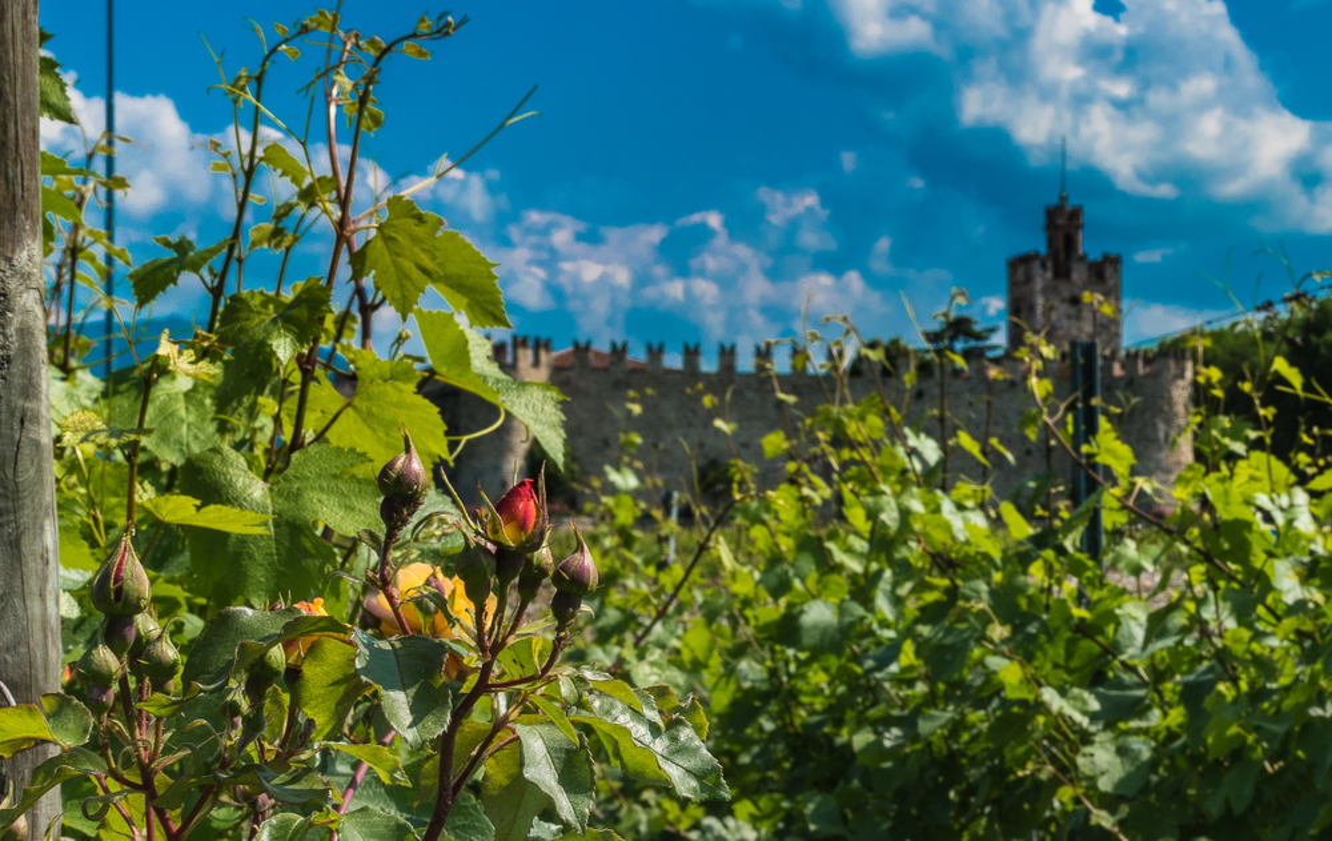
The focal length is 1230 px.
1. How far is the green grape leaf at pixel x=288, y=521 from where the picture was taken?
65.2 cm
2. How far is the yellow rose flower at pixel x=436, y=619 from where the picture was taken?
62.0 cm
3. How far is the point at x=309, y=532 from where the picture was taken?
65.2 cm
